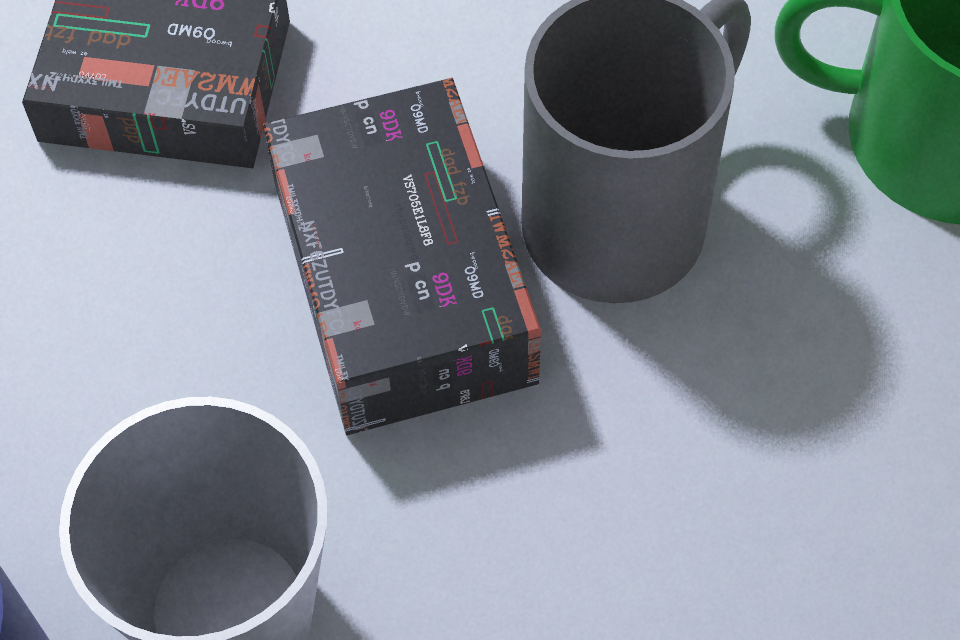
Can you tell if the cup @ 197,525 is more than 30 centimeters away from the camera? yes
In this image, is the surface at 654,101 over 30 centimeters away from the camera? yes
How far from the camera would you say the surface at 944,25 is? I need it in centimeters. 75.1 centimeters
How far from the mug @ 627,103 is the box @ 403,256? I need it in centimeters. 11.3 centimeters
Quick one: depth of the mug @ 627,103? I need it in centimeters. 71.3 centimeters
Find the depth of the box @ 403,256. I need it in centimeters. 67.0 centimeters
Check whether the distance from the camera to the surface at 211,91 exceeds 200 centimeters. no
